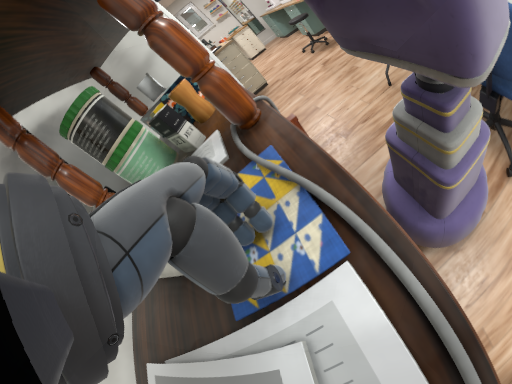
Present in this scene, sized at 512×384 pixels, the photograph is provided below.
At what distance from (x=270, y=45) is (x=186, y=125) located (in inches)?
199.44

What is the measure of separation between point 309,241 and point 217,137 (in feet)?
0.80

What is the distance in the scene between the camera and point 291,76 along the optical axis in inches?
95.88

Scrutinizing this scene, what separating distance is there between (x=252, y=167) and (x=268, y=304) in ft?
0.47

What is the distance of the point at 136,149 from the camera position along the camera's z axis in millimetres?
342

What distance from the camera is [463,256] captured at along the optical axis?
1.852 ft

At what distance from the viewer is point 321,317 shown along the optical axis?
0.10 m

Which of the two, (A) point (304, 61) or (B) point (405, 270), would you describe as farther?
(A) point (304, 61)

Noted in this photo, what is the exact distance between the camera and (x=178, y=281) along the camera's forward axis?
0.21 m

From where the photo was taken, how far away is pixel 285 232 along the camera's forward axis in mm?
156

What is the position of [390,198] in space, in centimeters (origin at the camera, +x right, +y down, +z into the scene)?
(59.9, 2.9, 79.1)

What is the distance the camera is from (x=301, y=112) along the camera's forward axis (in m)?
1.87

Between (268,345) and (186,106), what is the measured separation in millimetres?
445

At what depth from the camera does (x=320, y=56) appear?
7.479ft

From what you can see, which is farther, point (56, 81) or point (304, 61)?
point (304, 61)

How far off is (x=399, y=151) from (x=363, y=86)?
4.260ft

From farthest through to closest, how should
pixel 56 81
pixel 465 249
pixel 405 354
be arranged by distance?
pixel 465 249 > pixel 56 81 > pixel 405 354

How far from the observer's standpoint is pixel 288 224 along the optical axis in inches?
6.22

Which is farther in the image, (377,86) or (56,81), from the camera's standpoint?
(377,86)

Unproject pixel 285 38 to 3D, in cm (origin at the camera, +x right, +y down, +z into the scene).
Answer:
(66.4, -345.6, 375.9)

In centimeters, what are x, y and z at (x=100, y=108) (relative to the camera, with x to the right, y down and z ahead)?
(-28.4, -15.3, 28.4)

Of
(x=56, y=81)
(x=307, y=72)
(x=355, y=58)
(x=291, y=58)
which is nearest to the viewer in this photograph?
(x=56, y=81)

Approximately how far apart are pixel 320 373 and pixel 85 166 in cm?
59.5
